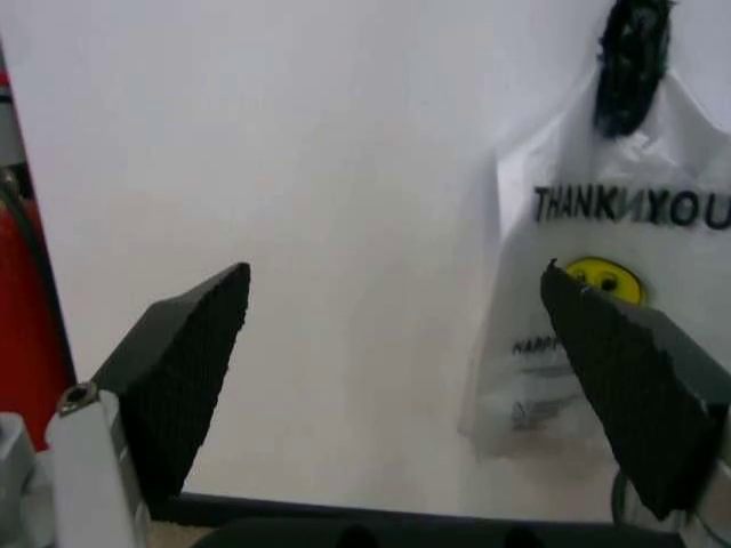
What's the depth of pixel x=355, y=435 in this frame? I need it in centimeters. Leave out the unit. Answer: 58.2
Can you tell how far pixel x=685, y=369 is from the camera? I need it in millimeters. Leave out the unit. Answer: 77
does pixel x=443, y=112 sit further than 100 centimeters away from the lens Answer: No
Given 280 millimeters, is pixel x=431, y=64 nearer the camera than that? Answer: No
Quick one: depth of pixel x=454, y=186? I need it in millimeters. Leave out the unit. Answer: 480
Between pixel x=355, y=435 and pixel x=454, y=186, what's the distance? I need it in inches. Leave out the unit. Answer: 12.6
